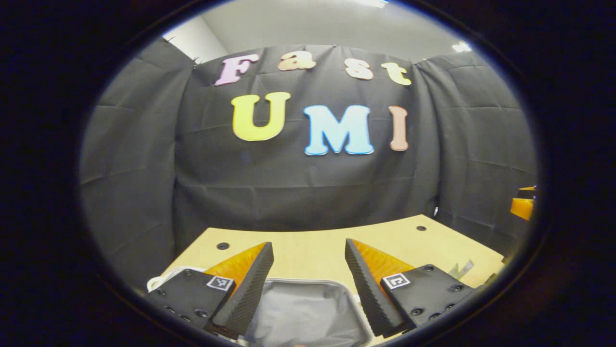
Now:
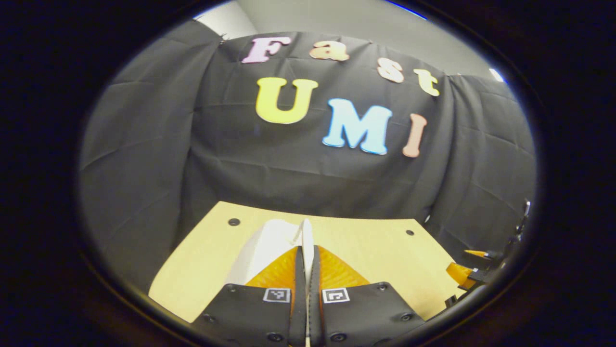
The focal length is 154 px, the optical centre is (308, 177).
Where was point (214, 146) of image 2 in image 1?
[198, 173]
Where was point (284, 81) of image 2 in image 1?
[257, 97]
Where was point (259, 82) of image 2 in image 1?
[233, 102]
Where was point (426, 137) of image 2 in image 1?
[410, 127]
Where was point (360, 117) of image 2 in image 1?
[338, 120]
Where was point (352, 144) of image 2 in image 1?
[336, 149]
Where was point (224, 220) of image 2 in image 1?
[213, 245]
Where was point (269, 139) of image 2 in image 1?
[251, 157]
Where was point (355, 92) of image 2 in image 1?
[328, 97]
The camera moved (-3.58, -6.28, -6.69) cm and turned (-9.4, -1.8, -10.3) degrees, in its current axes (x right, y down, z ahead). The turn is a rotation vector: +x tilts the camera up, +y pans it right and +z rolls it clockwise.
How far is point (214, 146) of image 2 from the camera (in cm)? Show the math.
In image 1: (198, 173)
Lens distortion: too large to triangulate
Estimated depth ~ 94.6 cm
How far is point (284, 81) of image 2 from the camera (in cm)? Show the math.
In image 1: (257, 97)
Lens distortion: too large to triangulate
Estimated depth ~ 79.6 cm
